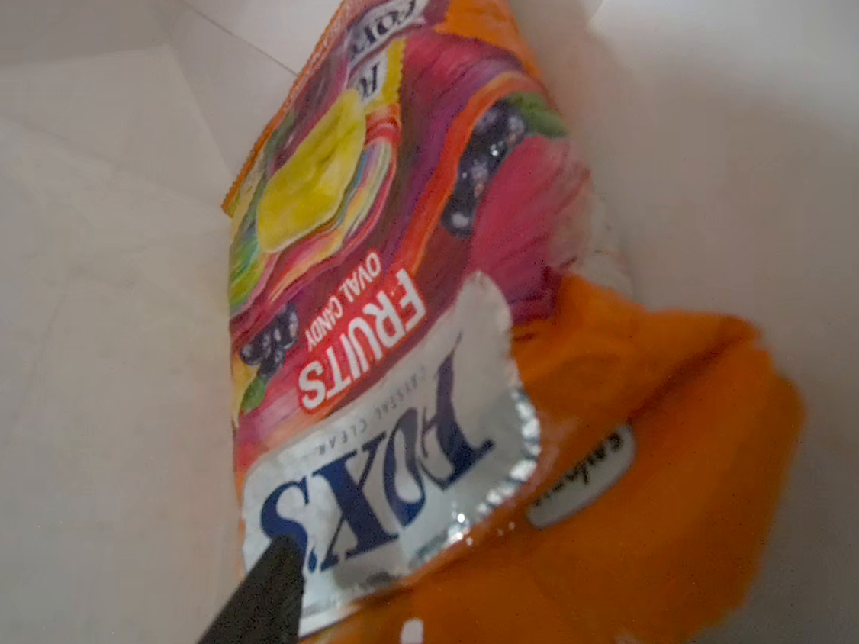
The orange packet @ (378, 289): lateral and vertical shift needed to align the TCP, in centimeters?
Answer:
left: 0.9cm, up: 3.5cm
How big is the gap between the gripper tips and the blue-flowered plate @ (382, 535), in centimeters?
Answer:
blue-flowered plate not visible
